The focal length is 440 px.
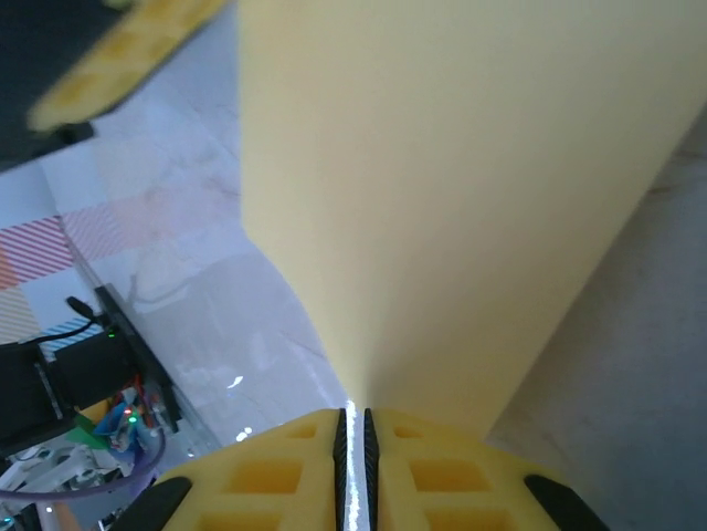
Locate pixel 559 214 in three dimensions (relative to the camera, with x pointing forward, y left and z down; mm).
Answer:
(61, -30, -7)

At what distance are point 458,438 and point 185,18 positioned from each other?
0.315 feet

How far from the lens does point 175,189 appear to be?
0.181m

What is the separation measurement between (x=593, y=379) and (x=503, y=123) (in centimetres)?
4.1

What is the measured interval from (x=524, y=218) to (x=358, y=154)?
1.45 inches

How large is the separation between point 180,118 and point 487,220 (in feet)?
0.402

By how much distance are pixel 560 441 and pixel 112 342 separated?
0.428m

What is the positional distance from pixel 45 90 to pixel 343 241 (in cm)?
6.2

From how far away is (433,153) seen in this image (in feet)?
0.241

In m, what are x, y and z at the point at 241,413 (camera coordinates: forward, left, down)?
(0.226, 0.056, 0.076)

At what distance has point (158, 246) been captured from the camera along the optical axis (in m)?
0.235

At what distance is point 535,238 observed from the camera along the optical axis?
6.5 cm

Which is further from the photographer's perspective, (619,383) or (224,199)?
(224,199)

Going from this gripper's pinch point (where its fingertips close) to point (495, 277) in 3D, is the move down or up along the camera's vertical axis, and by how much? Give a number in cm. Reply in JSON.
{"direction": "up", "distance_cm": 3.3}

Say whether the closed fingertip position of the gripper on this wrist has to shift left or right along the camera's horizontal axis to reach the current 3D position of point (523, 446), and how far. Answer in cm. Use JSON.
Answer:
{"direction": "right", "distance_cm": 3.2}

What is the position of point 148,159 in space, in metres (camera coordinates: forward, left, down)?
(0.195, 0.090, -0.048)

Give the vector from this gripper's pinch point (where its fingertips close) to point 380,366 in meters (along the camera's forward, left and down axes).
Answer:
(0.016, -0.007, -0.010)

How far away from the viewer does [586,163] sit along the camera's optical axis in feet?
0.182

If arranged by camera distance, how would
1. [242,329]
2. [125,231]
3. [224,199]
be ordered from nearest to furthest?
[224,199], [242,329], [125,231]

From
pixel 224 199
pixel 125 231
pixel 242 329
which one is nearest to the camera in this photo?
pixel 224 199

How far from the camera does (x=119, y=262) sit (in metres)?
0.344

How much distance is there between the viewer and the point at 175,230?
7.94 inches

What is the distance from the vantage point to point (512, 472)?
0.063 metres

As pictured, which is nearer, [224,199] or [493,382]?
[493,382]

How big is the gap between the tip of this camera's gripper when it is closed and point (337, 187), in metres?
0.053

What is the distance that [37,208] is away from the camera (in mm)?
602

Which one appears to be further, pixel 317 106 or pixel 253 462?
pixel 317 106
